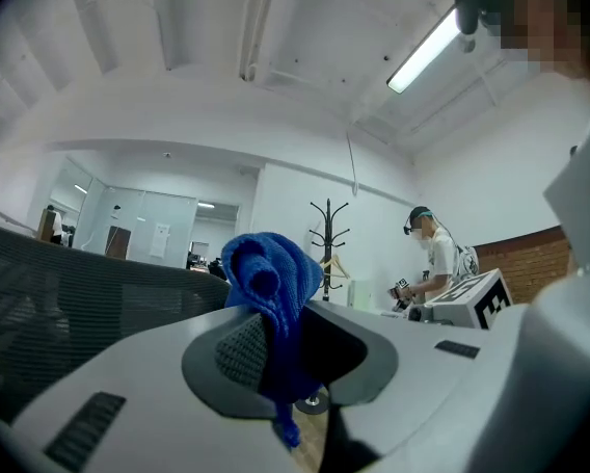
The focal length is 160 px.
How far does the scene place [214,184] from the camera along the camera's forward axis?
292.8 cm

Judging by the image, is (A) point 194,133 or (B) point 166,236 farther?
(B) point 166,236

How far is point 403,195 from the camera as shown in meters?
1.996

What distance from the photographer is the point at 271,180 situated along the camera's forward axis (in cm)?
139.5

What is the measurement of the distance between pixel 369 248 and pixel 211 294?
1737 millimetres

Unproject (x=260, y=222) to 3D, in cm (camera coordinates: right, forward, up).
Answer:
(-29.3, 129.8, 11.3)

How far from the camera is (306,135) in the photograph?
157.8cm

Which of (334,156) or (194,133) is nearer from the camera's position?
(194,133)

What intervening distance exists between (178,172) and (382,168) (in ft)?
12.279

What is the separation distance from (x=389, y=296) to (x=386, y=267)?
1.114 feet

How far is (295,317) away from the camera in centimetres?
9.4

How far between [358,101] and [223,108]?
1.736 m

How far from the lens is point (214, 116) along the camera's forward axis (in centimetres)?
124.4

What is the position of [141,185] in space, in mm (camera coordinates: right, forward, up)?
(-3177, 2324, 1021)

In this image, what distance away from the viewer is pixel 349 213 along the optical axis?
5.343 ft

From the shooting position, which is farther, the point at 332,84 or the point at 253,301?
the point at 332,84

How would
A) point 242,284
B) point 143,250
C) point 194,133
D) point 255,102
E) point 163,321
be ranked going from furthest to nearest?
point 143,250 → point 255,102 → point 194,133 → point 163,321 → point 242,284

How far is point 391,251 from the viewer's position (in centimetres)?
176.3

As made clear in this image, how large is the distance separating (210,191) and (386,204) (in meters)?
3.160

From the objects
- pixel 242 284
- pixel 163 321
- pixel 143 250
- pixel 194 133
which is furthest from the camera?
pixel 143 250

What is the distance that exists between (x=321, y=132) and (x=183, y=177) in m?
2.821

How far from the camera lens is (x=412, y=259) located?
6.238 ft

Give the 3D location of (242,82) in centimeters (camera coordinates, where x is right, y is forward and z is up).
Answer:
(-64.6, 142.1, 197.0)
